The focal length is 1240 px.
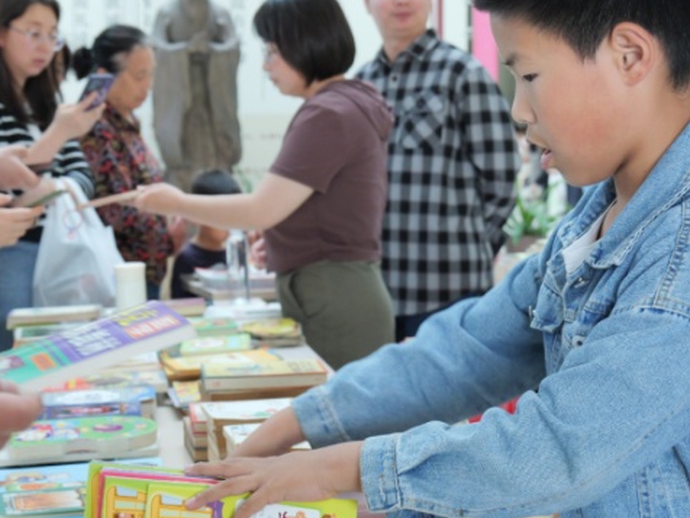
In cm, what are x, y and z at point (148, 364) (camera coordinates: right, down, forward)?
(-42, 23, 263)

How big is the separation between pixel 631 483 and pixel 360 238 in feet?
6.35

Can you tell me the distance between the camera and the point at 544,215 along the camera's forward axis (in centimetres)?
602

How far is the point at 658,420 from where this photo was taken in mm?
1085

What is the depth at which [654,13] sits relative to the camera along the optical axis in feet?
3.92

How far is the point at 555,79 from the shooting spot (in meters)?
1.21

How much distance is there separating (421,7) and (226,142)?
8.31 ft

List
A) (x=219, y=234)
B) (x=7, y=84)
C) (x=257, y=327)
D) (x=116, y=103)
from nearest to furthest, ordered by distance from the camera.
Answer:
1. (x=257, y=327)
2. (x=7, y=84)
3. (x=116, y=103)
4. (x=219, y=234)

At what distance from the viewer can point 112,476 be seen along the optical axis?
121 cm

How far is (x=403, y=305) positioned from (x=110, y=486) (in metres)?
2.68

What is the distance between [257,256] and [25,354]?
6.49 ft

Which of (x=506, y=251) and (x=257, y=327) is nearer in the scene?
(x=257, y=327)

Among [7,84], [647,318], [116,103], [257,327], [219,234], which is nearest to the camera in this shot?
[647,318]

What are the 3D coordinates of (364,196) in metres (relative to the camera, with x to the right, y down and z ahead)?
(0.05, -0.15, 3.06)

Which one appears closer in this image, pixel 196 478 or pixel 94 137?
pixel 196 478

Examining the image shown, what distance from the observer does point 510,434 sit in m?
1.10

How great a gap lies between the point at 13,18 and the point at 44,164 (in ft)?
1.42

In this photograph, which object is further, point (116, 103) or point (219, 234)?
point (219, 234)

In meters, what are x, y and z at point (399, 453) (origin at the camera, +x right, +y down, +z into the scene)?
(0.05, 0.18, 1.14)

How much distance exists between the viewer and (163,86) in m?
6.23

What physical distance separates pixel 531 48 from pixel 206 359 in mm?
1334

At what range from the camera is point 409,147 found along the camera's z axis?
385cm

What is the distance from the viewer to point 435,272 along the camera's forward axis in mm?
3829
